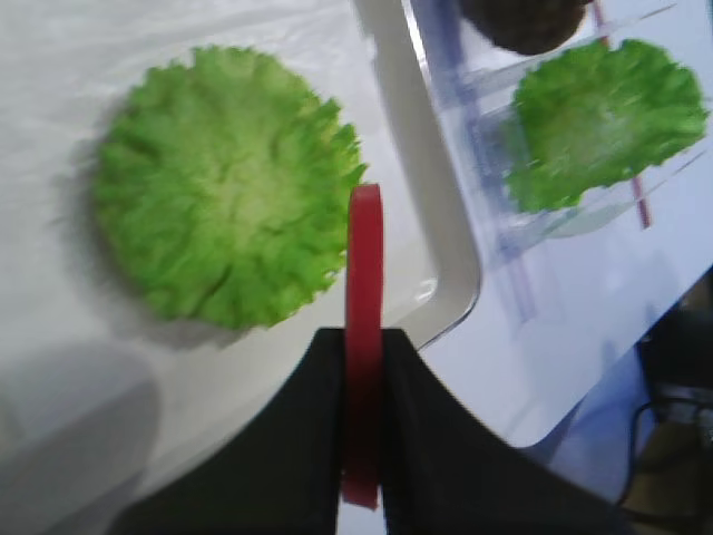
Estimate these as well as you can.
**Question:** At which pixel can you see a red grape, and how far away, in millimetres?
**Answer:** I can't spot any red grape.

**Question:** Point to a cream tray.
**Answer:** column 447, row 245

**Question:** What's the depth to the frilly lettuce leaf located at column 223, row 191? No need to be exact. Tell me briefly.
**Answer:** I'd say 225 millimetres.

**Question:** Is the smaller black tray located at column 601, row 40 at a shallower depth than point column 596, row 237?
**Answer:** I can't see the smaller black tray here.

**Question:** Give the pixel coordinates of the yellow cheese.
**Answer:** I can't spot any yellow cheese.

